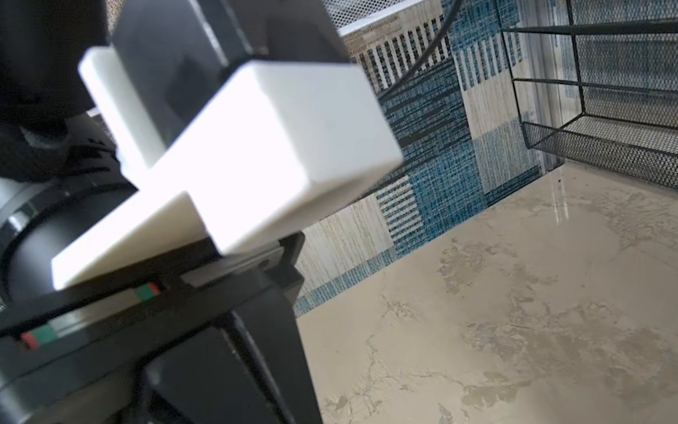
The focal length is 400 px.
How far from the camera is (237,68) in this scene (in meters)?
0.067

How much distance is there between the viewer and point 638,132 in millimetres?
577

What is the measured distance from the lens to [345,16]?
1.963 ft

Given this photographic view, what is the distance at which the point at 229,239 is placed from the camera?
0.074 meters

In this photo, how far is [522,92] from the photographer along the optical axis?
743mm

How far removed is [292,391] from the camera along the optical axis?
11.7 centimetres

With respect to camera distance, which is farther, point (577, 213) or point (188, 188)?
point (577, 213)

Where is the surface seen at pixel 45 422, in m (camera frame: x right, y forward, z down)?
(-0.063, 0.091, 0.043)

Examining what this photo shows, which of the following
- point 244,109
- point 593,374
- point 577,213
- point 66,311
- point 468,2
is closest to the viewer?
point 244,109

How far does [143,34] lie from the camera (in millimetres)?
78

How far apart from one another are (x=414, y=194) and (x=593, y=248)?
0.326 meters

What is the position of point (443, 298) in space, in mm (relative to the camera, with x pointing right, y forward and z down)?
(154, 561, 119)

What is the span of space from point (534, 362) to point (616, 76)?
1.464 feet

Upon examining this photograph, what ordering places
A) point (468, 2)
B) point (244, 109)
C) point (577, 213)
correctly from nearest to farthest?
1. point (244, 109)
2. point (577, 213)
3. point (468, 2)

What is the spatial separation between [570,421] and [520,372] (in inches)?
2.85

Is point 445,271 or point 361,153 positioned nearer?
point 361,153

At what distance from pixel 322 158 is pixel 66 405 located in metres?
0.079

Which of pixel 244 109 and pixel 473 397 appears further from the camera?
pixel 473 397

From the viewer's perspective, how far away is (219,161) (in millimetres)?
70

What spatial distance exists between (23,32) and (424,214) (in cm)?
69.1

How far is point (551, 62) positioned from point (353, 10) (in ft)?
1.224

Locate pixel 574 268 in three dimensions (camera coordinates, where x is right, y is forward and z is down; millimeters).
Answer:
(315, 492, 71)

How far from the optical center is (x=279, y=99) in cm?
6.5
